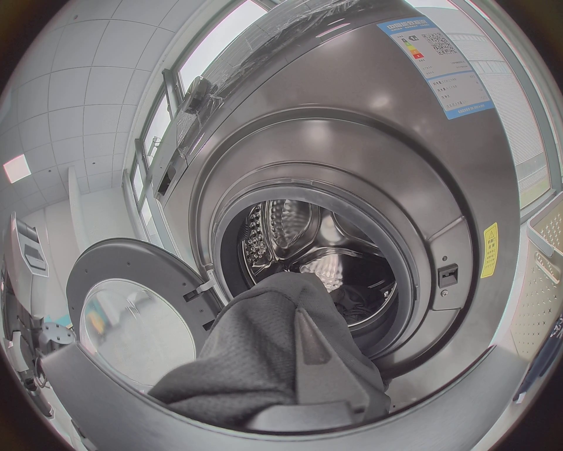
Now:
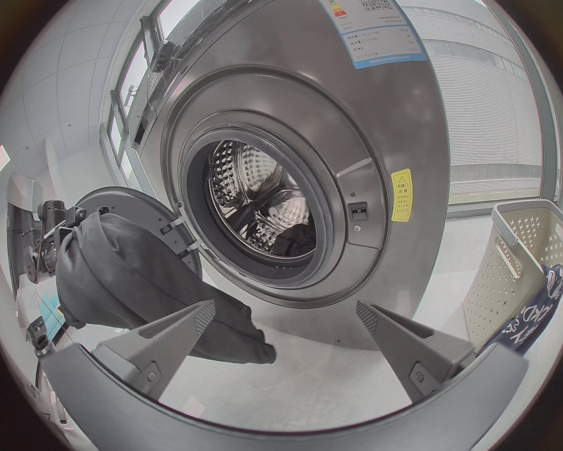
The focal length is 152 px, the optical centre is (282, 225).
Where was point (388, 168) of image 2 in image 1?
[480, 225]
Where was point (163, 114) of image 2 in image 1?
[196, 164]
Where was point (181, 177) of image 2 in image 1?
[214, 238]
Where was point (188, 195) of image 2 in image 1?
[221, 257]
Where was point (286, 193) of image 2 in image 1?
[321, 250]
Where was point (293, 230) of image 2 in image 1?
[337, 293]
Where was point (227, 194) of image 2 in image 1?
[255, 252]
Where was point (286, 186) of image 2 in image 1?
[320, 243]
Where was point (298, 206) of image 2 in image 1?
[335, 263]
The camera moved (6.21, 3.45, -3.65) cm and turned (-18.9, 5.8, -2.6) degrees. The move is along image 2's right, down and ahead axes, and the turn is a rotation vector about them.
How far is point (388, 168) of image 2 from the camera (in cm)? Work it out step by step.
Same point in image 1: (480, 225)
Lens distortion: too large to triangulate
Depth by eye ≈ 11.7 cm
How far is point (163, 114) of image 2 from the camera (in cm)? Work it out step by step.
Same point in image 1: (196, 164)
Lens distortion: too large to triangulate
Depth by eye ≈ 18.8 cm
